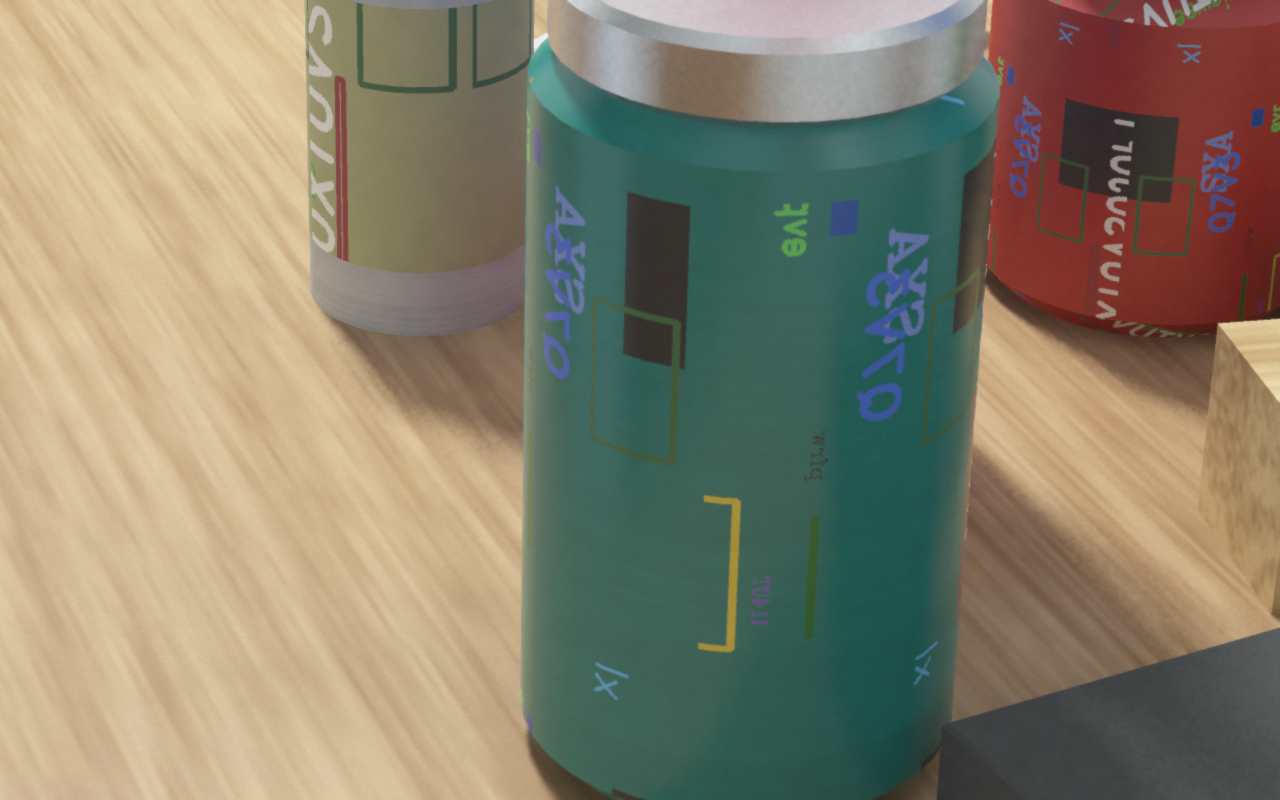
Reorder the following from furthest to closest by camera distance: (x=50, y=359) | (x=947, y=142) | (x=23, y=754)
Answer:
(x=50, y=359), (x=23, y=754), (x=947, y=142)

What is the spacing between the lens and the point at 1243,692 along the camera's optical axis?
62.0cm

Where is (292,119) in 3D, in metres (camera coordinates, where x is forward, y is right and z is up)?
(0.881, -0.085, 0.068)

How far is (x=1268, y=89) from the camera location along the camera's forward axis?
75.8 centimetres

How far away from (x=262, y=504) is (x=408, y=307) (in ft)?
0.261

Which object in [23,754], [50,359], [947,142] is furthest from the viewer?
[50,359]

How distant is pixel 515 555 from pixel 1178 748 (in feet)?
0.490

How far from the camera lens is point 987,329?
0.789m

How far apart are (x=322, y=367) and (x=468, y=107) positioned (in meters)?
0.063

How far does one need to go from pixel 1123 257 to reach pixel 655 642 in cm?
21.6

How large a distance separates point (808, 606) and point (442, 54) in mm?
203

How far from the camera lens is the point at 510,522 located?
70.8 centimetres

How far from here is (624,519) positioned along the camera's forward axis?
0.588 meters

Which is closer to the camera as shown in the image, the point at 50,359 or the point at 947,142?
the point at 947,142

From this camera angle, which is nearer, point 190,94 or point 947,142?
point 947,142

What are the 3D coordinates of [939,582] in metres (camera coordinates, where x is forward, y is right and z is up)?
(0.607, 0.050, -0.031)

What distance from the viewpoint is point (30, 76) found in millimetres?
901

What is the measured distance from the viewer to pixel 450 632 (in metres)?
0.671

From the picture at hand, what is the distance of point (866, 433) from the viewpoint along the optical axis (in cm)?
57.8

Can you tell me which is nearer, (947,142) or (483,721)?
(947,142)

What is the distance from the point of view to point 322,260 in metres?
0.783

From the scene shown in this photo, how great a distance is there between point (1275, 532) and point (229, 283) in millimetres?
248

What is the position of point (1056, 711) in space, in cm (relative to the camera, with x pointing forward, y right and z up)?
(61.3, 7.1, -5.3)
